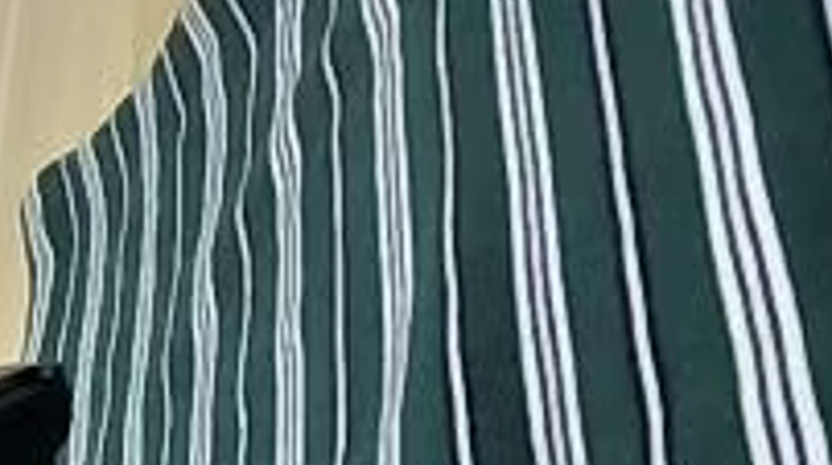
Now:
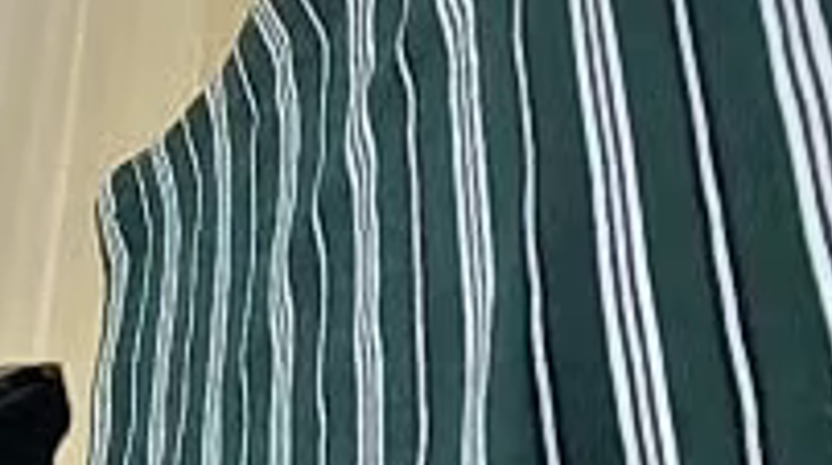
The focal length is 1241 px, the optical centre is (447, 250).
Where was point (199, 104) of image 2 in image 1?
[127, 106]
